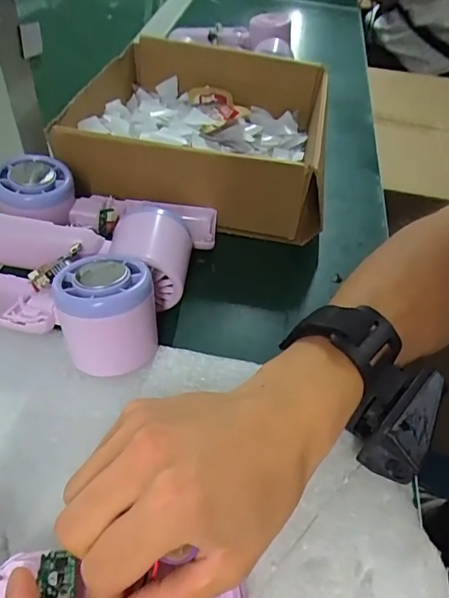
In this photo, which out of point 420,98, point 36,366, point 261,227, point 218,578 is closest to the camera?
point 218,578

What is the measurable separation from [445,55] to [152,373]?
1182 millimetres

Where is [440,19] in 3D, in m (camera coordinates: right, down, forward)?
(0.502, -0.650, 1.090)

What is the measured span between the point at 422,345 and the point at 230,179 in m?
0.18

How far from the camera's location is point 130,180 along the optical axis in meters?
0.38

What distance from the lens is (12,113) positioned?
340 millimetres

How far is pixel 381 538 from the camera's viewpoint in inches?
9.33

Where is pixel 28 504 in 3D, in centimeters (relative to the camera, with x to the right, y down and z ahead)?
(-9.9, 10.4, 23.8)

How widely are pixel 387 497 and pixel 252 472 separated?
0.11 metres

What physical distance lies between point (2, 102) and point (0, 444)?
0.24 meters

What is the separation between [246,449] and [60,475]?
0.11 meters

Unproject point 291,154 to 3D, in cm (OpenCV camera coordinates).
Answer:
(6.5, -14.0, 45.2)

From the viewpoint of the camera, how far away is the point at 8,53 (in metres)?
0.32

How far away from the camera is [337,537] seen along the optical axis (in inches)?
9.33

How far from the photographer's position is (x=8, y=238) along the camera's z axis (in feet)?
1.03

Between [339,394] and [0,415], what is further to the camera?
[0,415]

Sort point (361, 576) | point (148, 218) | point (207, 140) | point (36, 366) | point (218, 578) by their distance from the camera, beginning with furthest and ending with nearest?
1. point (207, 140)
2. point (148, 218)
3. point (36, 366)
4. point (361, 576)
5. point (218, 578)

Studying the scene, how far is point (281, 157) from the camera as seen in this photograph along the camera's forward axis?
45.7cm

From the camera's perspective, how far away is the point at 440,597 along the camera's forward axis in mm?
222

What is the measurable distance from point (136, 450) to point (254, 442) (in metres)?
0.05

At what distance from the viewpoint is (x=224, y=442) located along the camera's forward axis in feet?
0.63

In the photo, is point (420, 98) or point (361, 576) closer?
point (361, 576)
